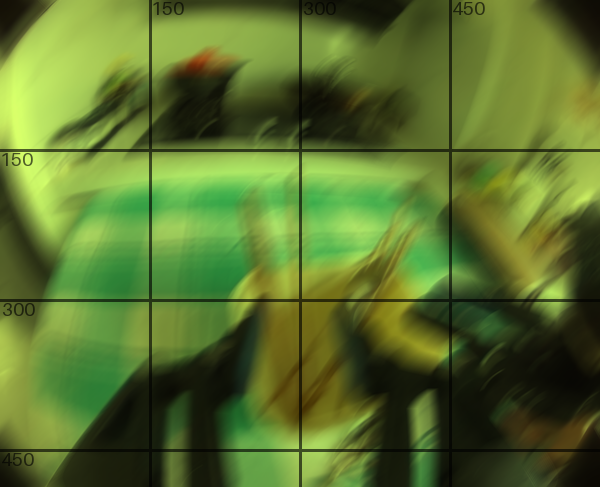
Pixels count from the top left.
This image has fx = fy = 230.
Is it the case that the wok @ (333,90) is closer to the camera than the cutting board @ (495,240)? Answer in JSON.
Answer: {"estimate": false}
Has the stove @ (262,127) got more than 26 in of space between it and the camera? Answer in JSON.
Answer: {"estimate": false}
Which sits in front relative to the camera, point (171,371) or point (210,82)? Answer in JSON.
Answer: {"estimate": "point (171,371)"}
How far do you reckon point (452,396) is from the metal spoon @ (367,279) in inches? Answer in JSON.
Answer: {"estimate_in": 5.0}
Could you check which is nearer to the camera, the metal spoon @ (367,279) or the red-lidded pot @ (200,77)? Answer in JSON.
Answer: {"estimate": "metal spoon"}
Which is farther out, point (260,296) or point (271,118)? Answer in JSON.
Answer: {"estimate": "point (271,118)"}
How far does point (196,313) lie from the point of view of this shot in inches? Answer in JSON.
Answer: {"estimate_in": 10.5}
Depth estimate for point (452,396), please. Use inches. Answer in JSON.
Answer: {"estimate_in": 2.0}
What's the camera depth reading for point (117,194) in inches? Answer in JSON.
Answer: {"estimate_in": 14.7}
